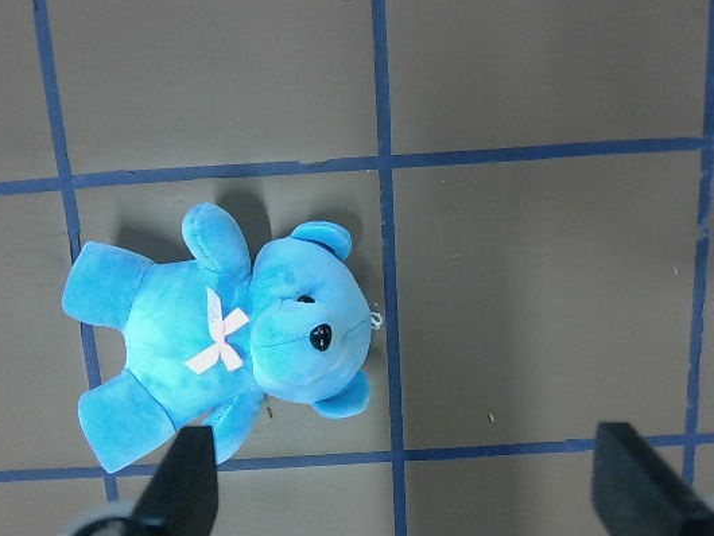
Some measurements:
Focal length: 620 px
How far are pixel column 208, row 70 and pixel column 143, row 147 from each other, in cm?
Around 7.4 cm, point to point.
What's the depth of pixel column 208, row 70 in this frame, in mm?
458 mm from the camera.
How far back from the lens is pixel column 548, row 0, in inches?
Roughly 17.9 in from the viewpoint.
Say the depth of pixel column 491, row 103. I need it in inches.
It's 18.2 in away.
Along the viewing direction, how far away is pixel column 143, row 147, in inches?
18.2 in from the camera.
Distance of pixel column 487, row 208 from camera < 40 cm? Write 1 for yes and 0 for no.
0
